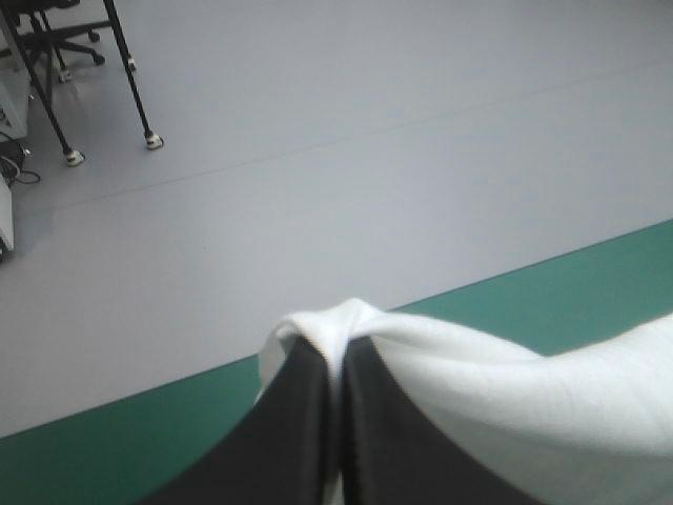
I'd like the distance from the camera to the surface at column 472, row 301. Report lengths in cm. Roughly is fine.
63
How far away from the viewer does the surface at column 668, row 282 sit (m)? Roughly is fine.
0.64
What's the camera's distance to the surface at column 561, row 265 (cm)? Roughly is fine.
67
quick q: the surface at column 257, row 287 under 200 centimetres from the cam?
yes
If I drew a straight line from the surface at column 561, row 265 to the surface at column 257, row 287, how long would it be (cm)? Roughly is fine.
121
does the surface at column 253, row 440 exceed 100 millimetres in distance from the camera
no
